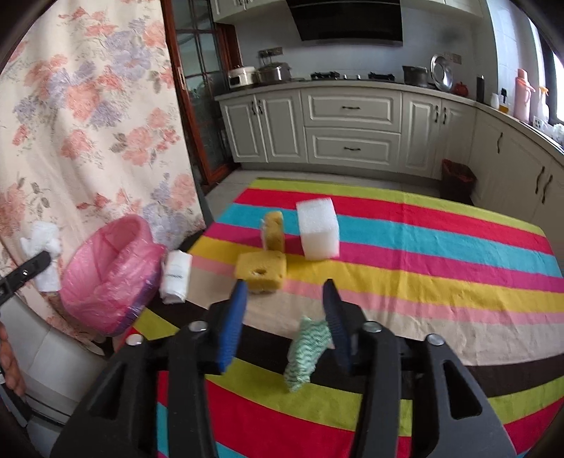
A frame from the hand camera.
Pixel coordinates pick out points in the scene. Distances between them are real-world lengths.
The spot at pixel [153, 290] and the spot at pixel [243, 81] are 194.4 centimetres apart.
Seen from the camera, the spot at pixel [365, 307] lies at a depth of 24.7 centimetres.
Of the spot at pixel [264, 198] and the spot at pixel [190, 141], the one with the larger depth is the spot at pixel [190, 141].
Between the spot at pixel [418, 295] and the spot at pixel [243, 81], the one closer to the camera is the spot at pixel [418, 295].
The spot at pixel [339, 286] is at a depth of 28.0 centimetres.
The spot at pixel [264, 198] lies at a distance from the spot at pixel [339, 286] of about 26.7 centimetres.
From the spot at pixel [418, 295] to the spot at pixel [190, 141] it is 203.8 centimetres.
